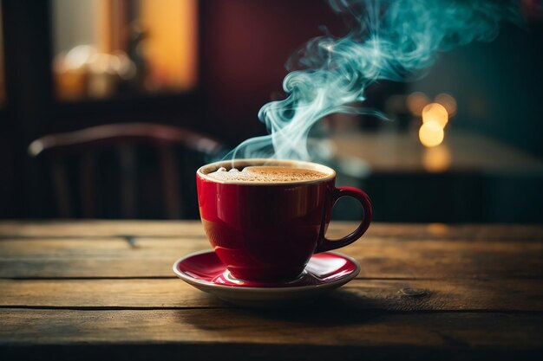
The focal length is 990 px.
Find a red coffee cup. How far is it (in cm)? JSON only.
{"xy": [272, 220], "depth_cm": 65.3}
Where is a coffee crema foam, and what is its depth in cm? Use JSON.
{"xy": [267, 174], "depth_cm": 70.8}
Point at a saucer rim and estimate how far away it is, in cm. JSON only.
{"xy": [264, 289], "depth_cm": 64.1}
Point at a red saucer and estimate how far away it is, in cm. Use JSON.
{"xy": [265, 293], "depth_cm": 64.2}
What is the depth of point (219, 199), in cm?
66.1
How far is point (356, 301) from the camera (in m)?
0.675
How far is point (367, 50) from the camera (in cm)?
85.9
